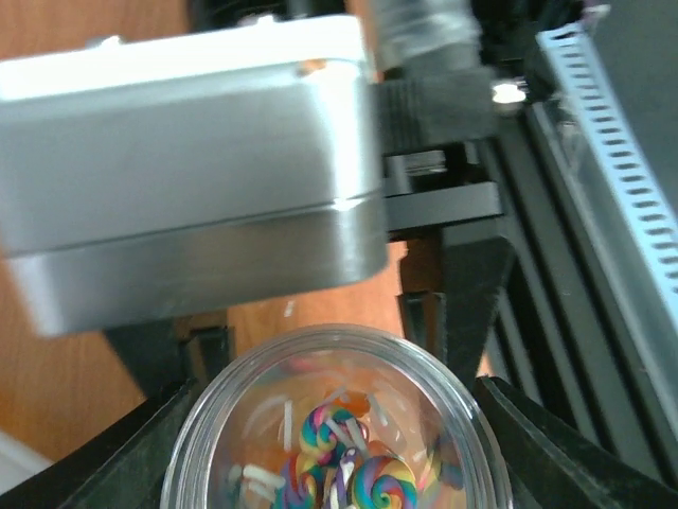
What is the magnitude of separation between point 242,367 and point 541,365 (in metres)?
0.230

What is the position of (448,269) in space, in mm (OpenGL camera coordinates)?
(29, -3, -106)

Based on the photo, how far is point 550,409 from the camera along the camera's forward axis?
0.838 feet

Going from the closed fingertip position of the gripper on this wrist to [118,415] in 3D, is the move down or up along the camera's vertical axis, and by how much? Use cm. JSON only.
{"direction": "down", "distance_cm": 5.5}

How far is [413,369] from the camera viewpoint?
0.096 meters

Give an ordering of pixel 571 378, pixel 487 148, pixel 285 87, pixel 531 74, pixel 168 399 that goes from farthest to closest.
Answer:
1. pixel 531 74
2. pixel 487 148
3. pixel 571 378
4. pixel 168 399
5. pixel 285 87

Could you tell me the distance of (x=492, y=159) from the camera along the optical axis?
0.311 m

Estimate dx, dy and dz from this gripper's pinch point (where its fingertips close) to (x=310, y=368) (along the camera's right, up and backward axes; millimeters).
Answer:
(-7, 6, -10)

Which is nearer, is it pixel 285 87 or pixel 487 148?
pixel 285 87

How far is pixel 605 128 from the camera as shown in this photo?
12.89 inches

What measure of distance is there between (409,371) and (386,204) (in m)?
0.041

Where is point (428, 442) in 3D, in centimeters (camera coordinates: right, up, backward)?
(2.3, -4.5, -10.0)

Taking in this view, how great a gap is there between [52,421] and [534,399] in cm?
28.3

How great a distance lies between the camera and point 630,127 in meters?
0.330

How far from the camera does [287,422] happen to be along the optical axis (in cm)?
10.7

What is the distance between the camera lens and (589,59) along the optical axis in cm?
35.3

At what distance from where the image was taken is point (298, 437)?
107 mm

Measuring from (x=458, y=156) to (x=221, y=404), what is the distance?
85mm

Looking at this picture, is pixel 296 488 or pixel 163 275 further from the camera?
pixel 296 488

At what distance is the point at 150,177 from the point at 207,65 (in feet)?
0.042

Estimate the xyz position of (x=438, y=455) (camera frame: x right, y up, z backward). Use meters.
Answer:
(0.024, -0.046, -0.096)

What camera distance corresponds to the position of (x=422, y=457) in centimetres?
10.2

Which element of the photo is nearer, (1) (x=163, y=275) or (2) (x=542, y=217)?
(1) (x=163, y=275)

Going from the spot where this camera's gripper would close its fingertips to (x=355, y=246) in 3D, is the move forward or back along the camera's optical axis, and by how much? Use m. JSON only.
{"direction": "back", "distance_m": 0.047}

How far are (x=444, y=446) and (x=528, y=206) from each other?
0.815 feet

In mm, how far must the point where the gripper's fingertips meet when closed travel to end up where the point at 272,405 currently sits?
20

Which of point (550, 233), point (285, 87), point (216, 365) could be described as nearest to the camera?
point (285, 87)
